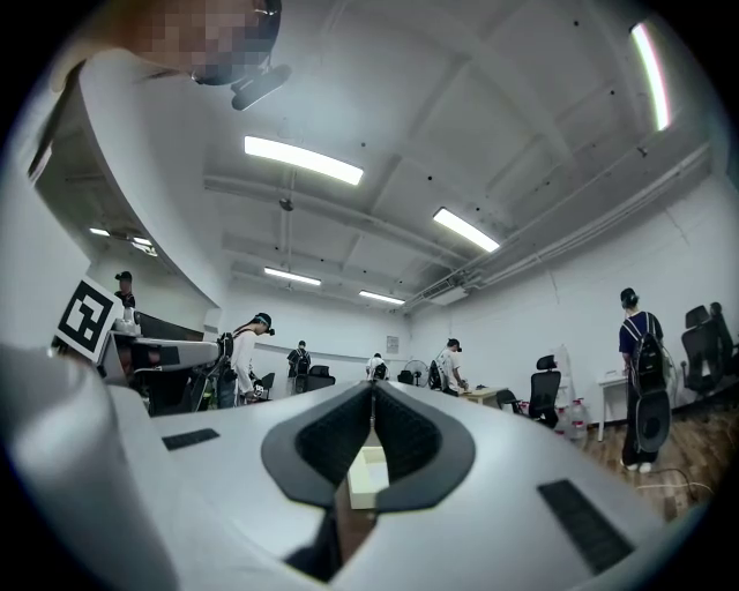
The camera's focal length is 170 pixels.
Taking depth into account, the spot at pixel (337, 155) and the spot at pixel (348, 244) are 1.77 m apart.
Of the spot at pixel (337, 155) and the spot at pixel (389, 319), the one in front from the camera's view is the spot at pixel (337, 155).
The spot at pixel (259, 269) is at a depth of 4.20 m.
